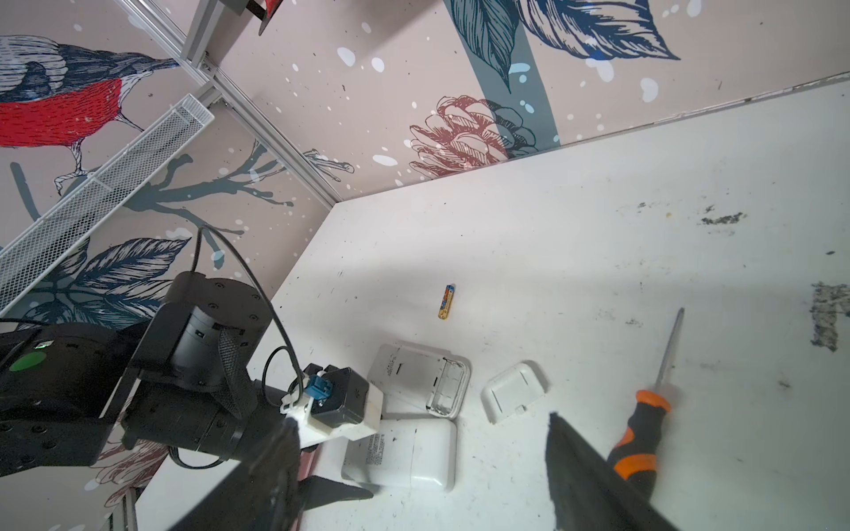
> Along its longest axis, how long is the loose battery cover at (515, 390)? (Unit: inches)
2 in
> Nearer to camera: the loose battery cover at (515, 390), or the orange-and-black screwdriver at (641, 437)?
the orange-and-black screwdriver
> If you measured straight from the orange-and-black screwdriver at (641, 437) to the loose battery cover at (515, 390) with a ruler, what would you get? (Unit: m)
0.10 m
